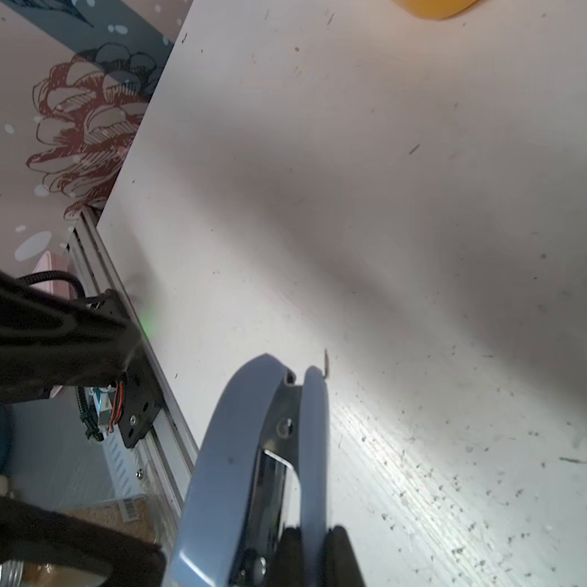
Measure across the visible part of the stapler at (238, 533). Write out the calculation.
Physical span: about 3.9 cm
Opposite edges: (173, 549), (327, 512)
Span in pixels = sqrt((327 - 173)^2 + (549 - 512)^2) = 158 px
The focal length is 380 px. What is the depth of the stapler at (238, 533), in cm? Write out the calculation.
Depth = focal length * physical span / span in pixels = 380 * 3.9 / 158 = 9.4 cm
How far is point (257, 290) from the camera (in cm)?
32.0
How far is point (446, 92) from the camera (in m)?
0.237
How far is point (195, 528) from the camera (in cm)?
9.2
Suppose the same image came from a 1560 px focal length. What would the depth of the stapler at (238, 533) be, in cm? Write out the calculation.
Depth = focal length * physical span / span in pixels = 1560 * 3.9 / 158 = 38.5 cm
